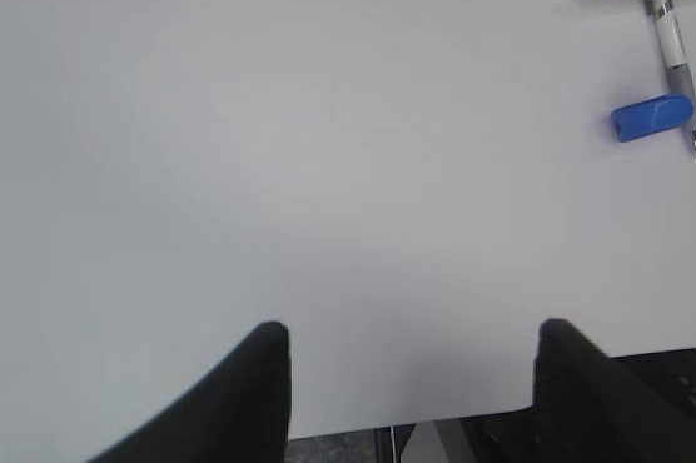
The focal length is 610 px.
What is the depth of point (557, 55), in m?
0.372
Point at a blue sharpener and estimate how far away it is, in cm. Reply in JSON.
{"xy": [641, 119], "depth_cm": 34.2}
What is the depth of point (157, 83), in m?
0.354
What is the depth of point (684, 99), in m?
0.338
